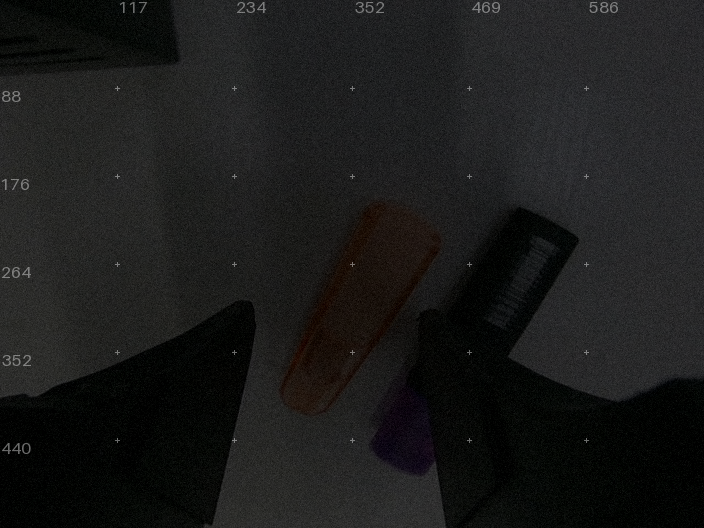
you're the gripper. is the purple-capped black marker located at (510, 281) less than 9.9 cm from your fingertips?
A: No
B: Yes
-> B
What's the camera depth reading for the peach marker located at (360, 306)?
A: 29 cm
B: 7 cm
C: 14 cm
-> C
